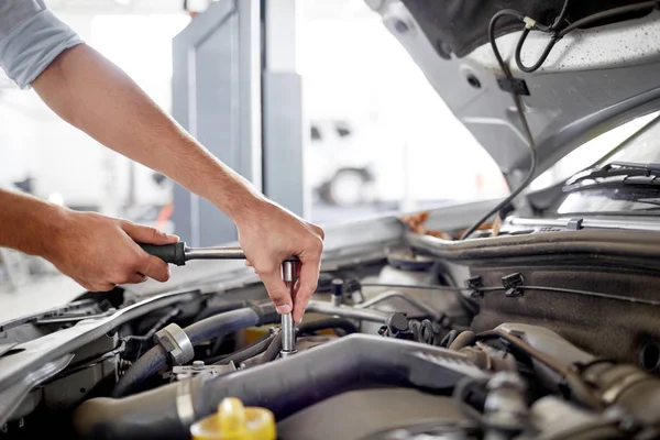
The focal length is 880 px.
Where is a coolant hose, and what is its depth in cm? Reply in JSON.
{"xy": [195, 339], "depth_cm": 110.7}
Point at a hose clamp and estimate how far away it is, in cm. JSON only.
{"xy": [175, 343], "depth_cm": 102.9}
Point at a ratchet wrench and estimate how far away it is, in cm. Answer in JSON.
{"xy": [232, 253], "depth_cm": 104.4}
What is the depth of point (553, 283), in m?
1.037
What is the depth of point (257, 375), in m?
0.820
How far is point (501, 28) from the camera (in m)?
1.241
